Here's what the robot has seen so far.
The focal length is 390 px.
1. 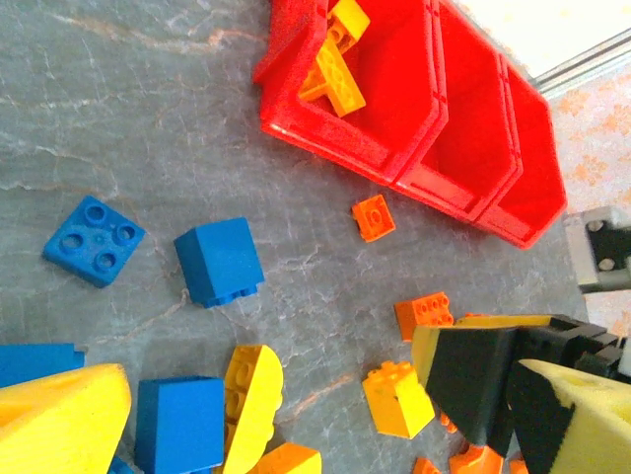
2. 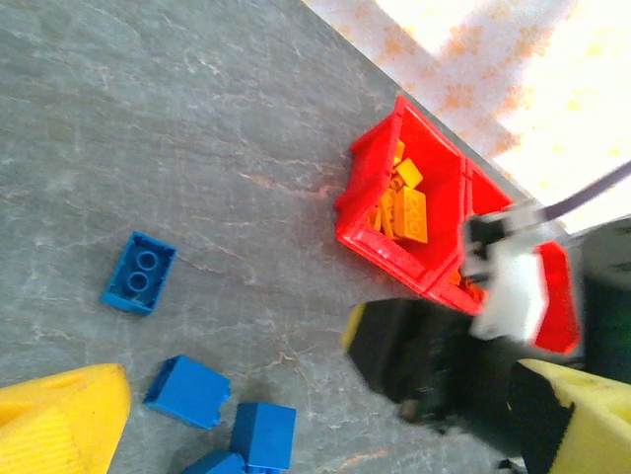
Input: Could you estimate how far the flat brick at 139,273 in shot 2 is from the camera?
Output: About 0.26 m
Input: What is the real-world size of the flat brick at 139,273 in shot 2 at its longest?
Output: About 0.05 m
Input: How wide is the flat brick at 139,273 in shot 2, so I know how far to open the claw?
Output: About 0.03 m
